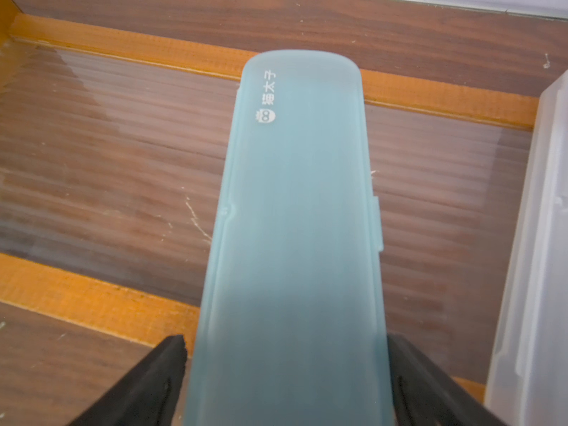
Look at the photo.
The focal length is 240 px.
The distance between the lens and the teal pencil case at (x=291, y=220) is 0.116 m.
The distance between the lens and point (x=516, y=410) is 0.096 m.
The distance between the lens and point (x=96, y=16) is 0.218 m.
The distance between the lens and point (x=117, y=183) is 0.148 m.
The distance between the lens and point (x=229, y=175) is 0.124 m.
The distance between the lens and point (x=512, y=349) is 0.106 m.
